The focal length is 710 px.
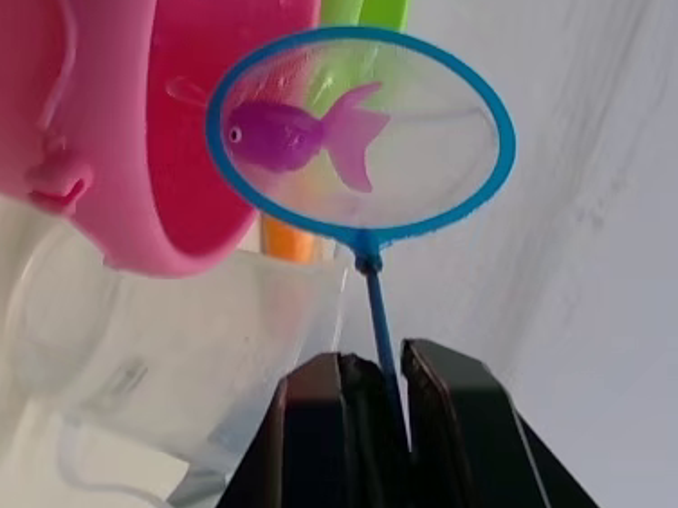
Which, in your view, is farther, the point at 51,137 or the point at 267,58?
the point at 267,58

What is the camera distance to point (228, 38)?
19.4cm

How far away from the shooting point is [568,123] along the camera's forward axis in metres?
0.705

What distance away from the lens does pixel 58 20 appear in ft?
0.373

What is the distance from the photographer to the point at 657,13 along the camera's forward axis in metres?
0.650

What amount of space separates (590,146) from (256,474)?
2.304ft

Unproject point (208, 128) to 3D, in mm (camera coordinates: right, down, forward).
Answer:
(-27, -25, 144)

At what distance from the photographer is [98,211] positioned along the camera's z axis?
0.439ft

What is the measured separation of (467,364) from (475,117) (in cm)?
12.3

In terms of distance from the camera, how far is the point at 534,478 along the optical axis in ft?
0.211

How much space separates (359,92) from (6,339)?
0.160 metres

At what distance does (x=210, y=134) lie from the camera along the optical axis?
14.4cm

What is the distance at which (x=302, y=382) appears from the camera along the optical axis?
7.6 cm

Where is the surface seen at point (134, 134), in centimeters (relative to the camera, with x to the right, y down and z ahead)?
(-3.6, -2.1, 12.5)

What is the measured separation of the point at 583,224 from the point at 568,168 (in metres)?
0.061

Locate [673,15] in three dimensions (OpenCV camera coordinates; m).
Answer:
(0.298, -0.212, 0.647)

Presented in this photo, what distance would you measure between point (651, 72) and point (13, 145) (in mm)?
658

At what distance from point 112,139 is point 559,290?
27.47 inches

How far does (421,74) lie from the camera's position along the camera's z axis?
196 millimetres
